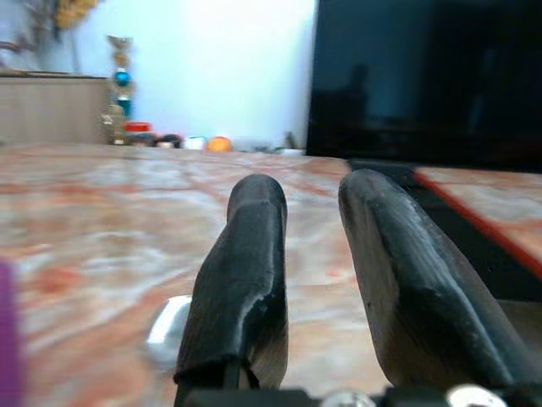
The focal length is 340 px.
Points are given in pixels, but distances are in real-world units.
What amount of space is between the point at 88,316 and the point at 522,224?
0.612 meters

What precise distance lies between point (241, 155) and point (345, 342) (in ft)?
2.219

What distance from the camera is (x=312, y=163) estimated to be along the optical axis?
2.791ft

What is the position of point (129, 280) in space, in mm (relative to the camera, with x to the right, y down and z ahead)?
(-137, 77, 326)

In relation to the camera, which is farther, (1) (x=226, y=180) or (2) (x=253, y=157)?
(2) (x=253, y=157)

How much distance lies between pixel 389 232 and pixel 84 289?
31.9 centimetres

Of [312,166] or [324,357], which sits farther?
[312,166]

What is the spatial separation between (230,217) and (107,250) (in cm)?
34.8

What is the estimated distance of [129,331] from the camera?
0.857 feet

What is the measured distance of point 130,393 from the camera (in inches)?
8.26

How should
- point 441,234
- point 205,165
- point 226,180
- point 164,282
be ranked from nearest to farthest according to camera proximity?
1. point 441,234
2. point 164,282
3. point 226,180
4. point 205,165

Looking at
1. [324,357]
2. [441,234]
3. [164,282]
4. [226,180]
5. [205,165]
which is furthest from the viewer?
[205,165]

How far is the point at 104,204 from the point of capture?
1.654 feet

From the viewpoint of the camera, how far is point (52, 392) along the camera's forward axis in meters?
0.209

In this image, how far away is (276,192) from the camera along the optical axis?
0.304ft

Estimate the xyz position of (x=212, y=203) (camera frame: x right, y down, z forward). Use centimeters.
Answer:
(-9.1, 0.5, 52.8)

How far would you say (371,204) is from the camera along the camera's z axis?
0.076 m

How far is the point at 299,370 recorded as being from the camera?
23.3 cm

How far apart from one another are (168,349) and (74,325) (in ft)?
0.298

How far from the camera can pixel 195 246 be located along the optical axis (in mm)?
397

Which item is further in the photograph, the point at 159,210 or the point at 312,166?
the point at 312,166

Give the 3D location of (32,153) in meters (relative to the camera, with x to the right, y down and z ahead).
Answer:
(-0.593, -0.117, 0.840)

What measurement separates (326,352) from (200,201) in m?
0.340
